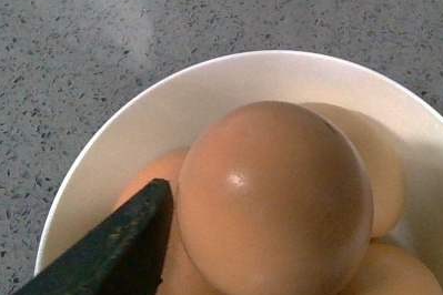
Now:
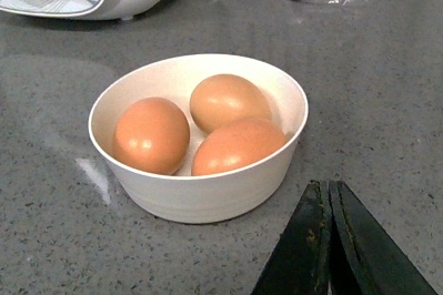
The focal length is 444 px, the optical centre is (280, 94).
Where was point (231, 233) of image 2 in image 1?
out of view
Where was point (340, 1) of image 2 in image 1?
out of view
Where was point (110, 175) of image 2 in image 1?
hidden
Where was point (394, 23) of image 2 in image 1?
out of view
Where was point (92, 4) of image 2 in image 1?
out of view
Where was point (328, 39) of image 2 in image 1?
out of view
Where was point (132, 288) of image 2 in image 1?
out of view
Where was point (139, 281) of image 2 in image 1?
out of view
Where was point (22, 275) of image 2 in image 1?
out of view
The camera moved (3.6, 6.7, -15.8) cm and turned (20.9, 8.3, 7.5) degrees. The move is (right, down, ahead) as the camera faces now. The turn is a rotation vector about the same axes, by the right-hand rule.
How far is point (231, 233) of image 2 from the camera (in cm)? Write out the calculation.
Same point in image 1: out of view, so can't triangulate
Estimated depth ≈ 23.2 cm
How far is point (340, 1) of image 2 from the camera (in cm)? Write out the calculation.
Same point in image 1: out of view, so can't triangulate
Estimated depth ≈ 51.6 cm
